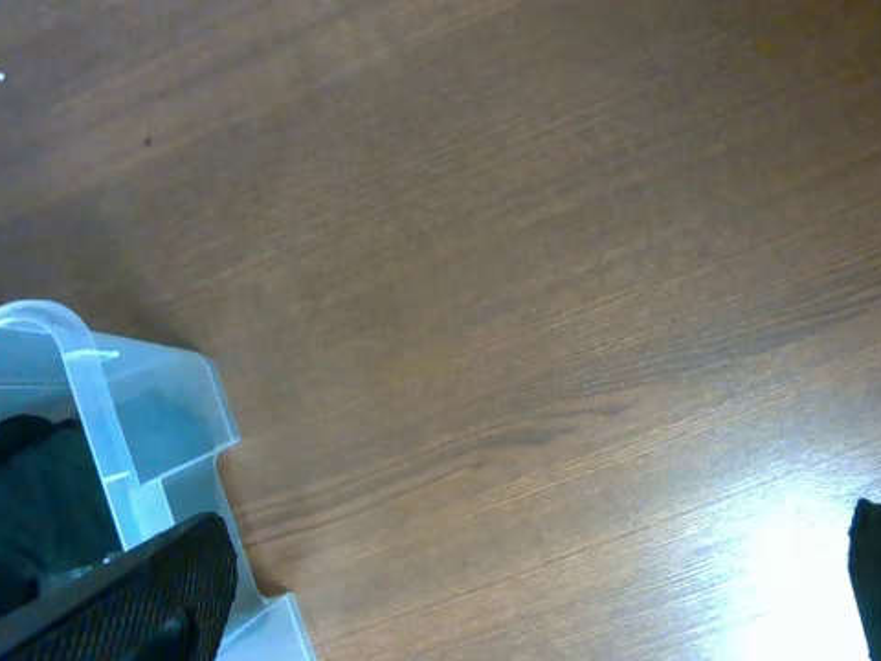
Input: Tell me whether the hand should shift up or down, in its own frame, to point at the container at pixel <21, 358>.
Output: down
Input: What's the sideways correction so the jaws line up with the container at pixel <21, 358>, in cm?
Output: left 25.9
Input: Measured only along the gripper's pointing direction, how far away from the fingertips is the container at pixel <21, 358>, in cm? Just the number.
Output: 19.8
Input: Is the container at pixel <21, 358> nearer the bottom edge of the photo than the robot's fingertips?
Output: no
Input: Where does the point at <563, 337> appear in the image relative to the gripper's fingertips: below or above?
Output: above
